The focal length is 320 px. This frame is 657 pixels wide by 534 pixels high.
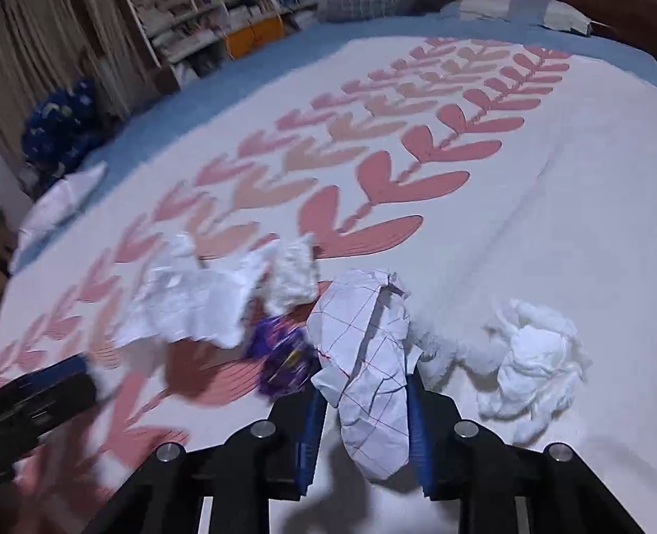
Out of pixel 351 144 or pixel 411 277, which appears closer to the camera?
pixel 411 277

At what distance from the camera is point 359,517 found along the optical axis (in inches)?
3.85

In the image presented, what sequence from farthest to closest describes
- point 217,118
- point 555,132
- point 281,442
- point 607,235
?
1. point 217,118
2. point 555,132
3. point 607,235
4. point 281,442

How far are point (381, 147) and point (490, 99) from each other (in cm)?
17.1

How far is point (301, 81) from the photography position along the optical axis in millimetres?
579

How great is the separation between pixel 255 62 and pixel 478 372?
4.086 ft

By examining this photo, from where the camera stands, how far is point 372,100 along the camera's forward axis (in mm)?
396

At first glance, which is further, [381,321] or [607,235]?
[607,235]

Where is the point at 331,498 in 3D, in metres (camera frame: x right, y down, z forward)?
(-0.002, 0.095, 0.107)

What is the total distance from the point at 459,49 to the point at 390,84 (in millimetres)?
219

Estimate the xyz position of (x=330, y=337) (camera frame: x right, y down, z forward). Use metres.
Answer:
(0.000, 0.023, 0.104)

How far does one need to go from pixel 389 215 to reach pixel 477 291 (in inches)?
3.60

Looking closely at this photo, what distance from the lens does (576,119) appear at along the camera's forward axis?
243 mm

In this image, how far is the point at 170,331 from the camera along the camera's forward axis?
0.498 feet

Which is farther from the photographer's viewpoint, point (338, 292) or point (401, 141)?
point (401, 141)

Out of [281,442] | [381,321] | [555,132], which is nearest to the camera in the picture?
[281,442]

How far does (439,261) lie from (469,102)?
0.872 ft

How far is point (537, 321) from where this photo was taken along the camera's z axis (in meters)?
0.12

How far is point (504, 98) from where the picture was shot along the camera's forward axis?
12.22 inches

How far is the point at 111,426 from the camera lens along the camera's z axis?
0.551 ft

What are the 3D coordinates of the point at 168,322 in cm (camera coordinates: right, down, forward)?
(-8.7, 2.8, 15.4)

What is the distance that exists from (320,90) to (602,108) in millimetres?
438

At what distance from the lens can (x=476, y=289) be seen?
0.516 feet
